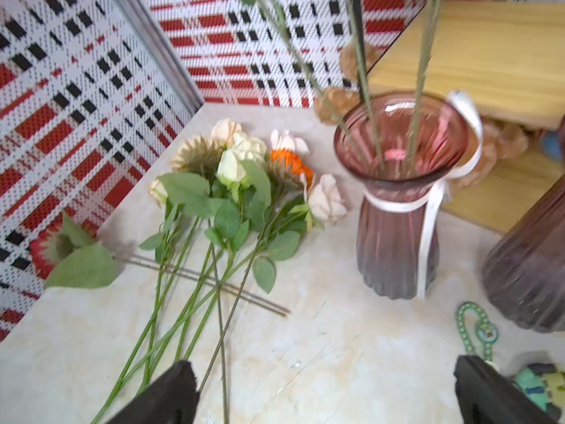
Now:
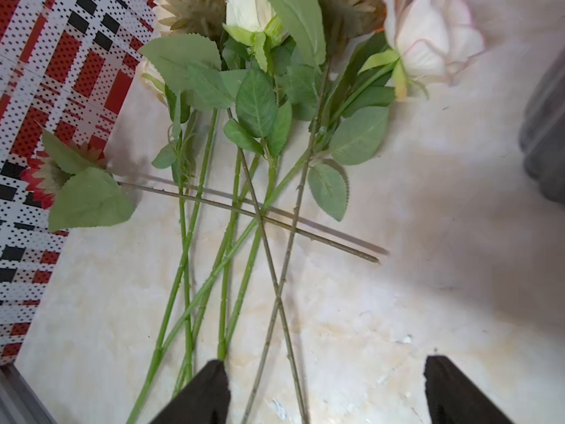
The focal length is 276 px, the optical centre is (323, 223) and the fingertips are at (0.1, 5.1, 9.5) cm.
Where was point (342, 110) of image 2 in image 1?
[278, 230]
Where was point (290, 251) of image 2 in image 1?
[234, 311]
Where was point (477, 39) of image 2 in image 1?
[343, 208]
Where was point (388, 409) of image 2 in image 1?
[280, 409]
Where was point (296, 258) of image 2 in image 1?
[237, 315]
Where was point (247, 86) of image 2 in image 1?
[224, 208]
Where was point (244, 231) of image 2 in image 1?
[204, 296]
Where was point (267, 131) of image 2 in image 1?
[231, 235]
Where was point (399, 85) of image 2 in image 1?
[309, 222]
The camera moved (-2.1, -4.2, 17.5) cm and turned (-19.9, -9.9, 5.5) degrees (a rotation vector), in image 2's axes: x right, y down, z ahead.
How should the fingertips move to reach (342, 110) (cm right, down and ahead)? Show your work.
Same point in image 1: (278, 230)
Lens distortion: small, but non-square pixels can throw off triangulation
Estimated depth ≈ 25.5 cm
Right of the camera ≈ 1.7 cm
Down from the camera ≈ -9.7 cm
From the fingertips = (right, down, depth) - fingertips = (1.7, -9.7, 25.5) - (0.1, 5.1, 9.5) = (1.6, -14.8, 16.0) cm
Between the fingers? no
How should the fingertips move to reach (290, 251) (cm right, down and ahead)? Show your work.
Same point in image 1: (234, 311)
Lens distortion: small, but non-square pixels can throw off triangulation
Estimated depth ≈ 24.1 cm
Right of the camera = (x - centre x) × depth / focal length = (290 - 323) × 24.1 / 276 = -2.9 cm
Down from the camera = (y - centre y) × depth / focal length = (251 - 223) × 24.1 / 276 = 2.4 cm
From the fingertips = (right, down, depth) - fingertips = (-2.9, 2.4, 24.1) - (0.1, 5.1, 9.5) = (-3.0, -2.7, 14.6) cm
Between the fingers? no
